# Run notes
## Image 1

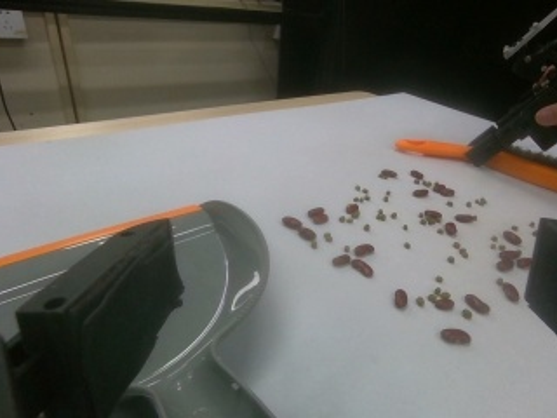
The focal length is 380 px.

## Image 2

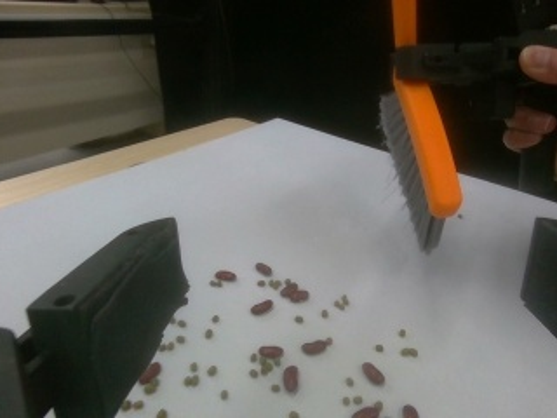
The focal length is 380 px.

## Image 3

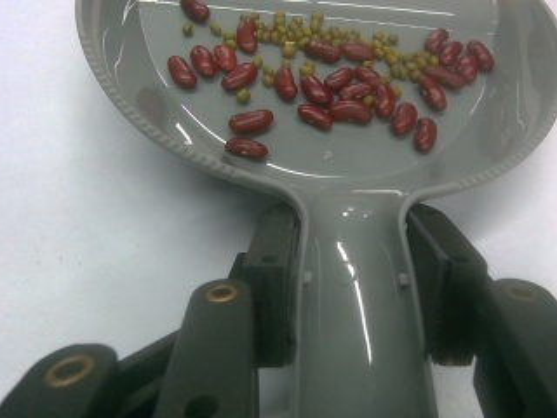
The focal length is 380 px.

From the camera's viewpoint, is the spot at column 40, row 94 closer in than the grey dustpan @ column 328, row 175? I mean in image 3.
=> No.
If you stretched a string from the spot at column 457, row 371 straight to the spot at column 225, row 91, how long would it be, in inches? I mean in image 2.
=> 52.1 in.
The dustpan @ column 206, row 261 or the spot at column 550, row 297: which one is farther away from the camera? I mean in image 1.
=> The dustpan @ column 206, row 261.
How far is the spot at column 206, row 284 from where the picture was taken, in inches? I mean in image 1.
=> 8.8 in.
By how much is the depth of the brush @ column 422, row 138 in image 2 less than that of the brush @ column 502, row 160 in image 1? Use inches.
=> 6.7 in.
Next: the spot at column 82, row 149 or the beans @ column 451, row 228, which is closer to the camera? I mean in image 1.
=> The beans @ column 451, row 228.
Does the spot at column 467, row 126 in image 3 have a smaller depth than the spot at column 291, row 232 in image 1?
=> Yes.
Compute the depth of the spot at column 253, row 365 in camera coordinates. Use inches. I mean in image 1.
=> 7.3 in.
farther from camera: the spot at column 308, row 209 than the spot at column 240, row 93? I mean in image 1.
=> No.
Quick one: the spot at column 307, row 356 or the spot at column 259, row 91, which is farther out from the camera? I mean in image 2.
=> The spot at column 259, row 91.
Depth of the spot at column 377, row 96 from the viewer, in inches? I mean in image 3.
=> 5.9 in.
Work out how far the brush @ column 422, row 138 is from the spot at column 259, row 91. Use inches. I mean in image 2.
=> 43.5 in.
